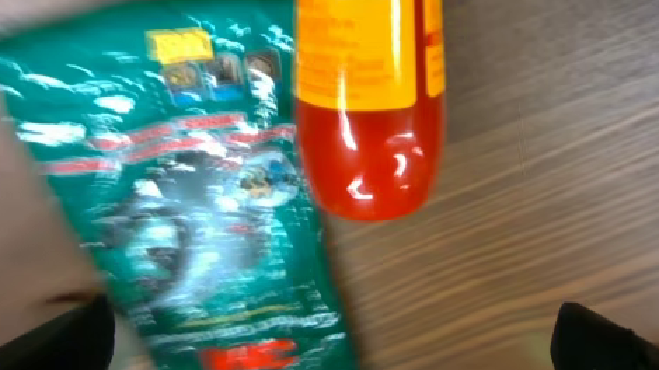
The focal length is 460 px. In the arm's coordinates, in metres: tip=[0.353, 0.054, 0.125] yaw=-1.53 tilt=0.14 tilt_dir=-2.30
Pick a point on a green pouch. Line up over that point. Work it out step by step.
Green pouch: at (143, 86)
Where the gripper would land: (306, 85)
Gap right in the picture: about -0.070 m
Gap up in the picture: about 0.006 m
Picture right, in the arm's axes = (cos(yaw), sin(yaw)) = (cos(-1.53), sin(-1.53)) = (0.041, -0.999)
Picture up, in the arm's axes = (-sin(yaw), cos(yaw)) = (0.999, 0.041)
Move = gap right * picture right + gap up * picture up = -0.070 * (0.041, -0.999) + 0.006 * (0.999, 0.041) = (0.003, 0.070) m
New position = tip + move = (0.353, 0.054) + (0.003, 0.070) = (0.356, 0.124) m
Distance to move = sqrt(0.003^2 + 0.070^2) = 0.070 m
Lined up before the move (within 0.02 m)? 0.070 >= 0.02, so no
